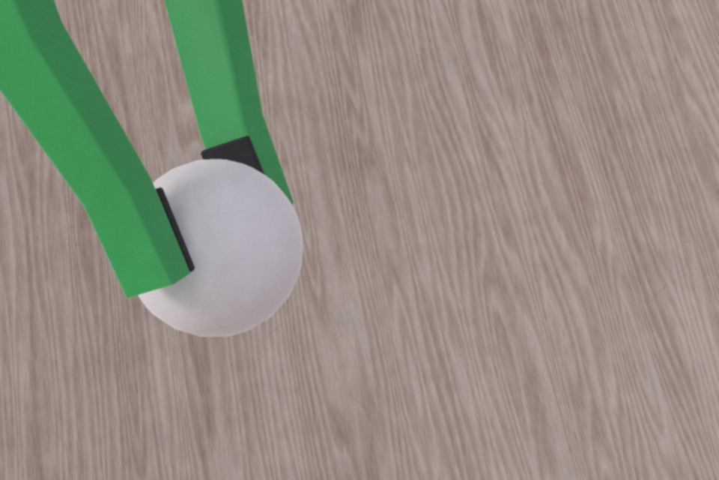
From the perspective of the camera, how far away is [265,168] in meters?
0.556

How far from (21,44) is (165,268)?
6.1 cm

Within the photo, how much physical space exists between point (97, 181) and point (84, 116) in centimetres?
1.7

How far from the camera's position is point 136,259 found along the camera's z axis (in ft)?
1.671

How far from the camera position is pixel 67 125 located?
1.628 ft

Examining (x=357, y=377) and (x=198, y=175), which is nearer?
(x=198, y=175)

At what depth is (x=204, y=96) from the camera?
1.832ft

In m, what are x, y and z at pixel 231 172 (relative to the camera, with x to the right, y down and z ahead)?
(-0.030, -0.016, 0.529)

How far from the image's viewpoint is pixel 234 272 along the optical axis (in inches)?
20.47

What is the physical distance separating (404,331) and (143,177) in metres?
1.596

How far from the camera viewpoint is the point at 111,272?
2135mm

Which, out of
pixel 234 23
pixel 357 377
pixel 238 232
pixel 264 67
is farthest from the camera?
pixel 264 67

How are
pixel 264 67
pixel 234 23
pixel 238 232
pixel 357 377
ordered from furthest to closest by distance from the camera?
pixel 264 67 → pixel 357 377 → pixel 234 23 → pixel 238 232

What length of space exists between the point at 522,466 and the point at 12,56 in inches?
61.00

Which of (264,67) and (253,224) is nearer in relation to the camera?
(253,224)

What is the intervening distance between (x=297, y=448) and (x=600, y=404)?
0.922 ft

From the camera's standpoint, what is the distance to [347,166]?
87.99 inches

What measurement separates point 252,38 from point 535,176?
344 millimetres

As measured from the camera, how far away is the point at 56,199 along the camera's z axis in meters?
2.194

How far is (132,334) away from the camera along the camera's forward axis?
2.088 metres

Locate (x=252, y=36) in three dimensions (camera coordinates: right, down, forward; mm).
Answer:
(-112, -213, 2352)

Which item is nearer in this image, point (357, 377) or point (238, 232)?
point (238, 232)

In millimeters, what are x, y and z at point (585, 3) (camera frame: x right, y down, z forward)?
(242, -253, 2400)
